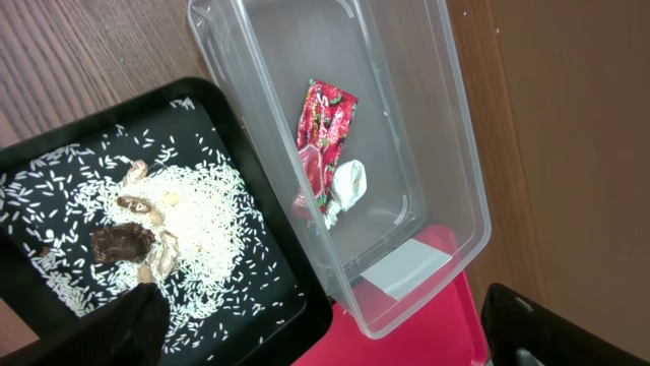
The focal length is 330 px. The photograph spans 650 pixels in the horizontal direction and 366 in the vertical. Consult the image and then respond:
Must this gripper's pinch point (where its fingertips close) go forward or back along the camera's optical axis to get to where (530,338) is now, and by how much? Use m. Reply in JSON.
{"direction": "back", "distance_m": 0.022}

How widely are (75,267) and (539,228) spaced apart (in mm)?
676

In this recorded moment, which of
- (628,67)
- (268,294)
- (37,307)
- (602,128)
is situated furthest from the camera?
(602,128)

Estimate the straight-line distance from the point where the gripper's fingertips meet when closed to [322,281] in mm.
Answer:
231

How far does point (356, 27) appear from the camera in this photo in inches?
14.20

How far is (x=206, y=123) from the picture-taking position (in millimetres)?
290

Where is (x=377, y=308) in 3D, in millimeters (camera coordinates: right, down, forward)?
(47, 114, 301)

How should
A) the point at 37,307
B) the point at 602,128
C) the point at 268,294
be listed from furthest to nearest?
the point at 602,128 > the point at 268,294 > the point at 37,307

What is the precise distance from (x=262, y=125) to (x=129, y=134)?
10.8 cm

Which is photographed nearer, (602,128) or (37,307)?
(37,307)

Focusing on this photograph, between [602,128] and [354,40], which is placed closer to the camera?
[354,40]

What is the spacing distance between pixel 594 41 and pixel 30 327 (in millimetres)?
638

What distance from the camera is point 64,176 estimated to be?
9.55 inches

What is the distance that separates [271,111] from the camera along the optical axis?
8.57 inches

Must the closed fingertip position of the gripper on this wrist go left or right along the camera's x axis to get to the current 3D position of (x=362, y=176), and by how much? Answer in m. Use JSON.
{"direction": "right", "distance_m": 0.038}

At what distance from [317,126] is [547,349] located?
280 mm

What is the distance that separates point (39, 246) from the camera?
0.781 feet

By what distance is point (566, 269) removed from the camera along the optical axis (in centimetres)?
59.5

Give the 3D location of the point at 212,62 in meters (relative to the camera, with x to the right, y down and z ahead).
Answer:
(-0.099, -0.106, 0.287)

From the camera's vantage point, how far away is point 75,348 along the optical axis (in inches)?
2.45

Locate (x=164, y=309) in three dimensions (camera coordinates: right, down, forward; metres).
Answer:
(-0.046, 0.036, 0.094)

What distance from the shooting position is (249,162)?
0.297 meters

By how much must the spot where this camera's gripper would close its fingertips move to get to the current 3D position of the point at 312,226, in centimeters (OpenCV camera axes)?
(-0.9, -0.2, 15.3)

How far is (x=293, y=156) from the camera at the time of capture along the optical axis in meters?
0.224

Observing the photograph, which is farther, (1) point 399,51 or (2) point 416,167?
(2) point 416,167

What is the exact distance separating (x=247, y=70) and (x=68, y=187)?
0.528 feet

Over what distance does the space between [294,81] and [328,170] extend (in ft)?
0.310
